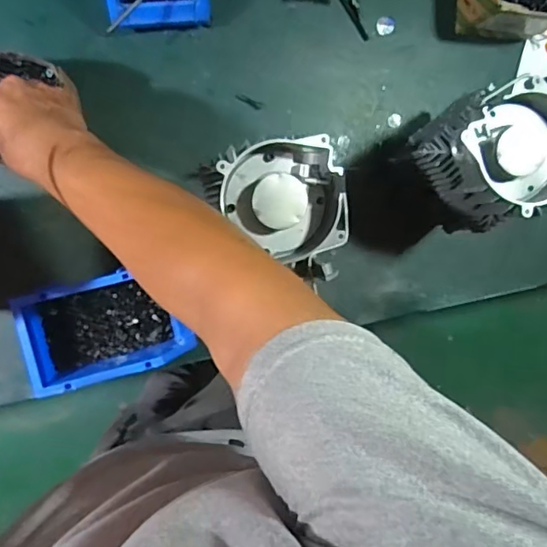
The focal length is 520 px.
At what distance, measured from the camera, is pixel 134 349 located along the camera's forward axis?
0.637m

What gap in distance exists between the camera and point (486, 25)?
64.1 centimetres

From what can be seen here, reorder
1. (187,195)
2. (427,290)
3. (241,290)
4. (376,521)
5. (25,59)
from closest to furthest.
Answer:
(376,521), (241,290), (187,195), (25,59), (427,290)

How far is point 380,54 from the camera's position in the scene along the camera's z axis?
2.213ft

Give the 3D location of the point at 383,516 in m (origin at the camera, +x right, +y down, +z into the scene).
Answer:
(0.040, 0.089, 0.195)

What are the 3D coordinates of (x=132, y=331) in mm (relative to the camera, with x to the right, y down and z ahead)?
(-172, 70, 637)

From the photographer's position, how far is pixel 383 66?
2.223 feet

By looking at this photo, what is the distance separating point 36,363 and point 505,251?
2.013 ft

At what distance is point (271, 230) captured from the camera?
0.498 m

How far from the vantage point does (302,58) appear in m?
0.659

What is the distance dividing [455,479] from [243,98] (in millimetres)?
557

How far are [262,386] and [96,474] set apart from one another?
187 millimetres

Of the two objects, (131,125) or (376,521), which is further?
(131,125)

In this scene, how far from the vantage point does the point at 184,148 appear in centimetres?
65.8

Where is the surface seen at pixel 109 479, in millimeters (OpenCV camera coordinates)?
(-115, 144, 369)

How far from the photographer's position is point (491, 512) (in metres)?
0.186

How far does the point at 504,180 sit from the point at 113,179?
387 millimetres

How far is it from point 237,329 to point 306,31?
19.52 inches

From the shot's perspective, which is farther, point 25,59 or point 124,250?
point 25,59

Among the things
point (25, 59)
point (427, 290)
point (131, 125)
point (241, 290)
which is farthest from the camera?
point (427, 290)

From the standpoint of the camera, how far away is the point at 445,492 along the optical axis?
195mm

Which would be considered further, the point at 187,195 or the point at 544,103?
the point at 544,103

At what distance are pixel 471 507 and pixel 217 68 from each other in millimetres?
585
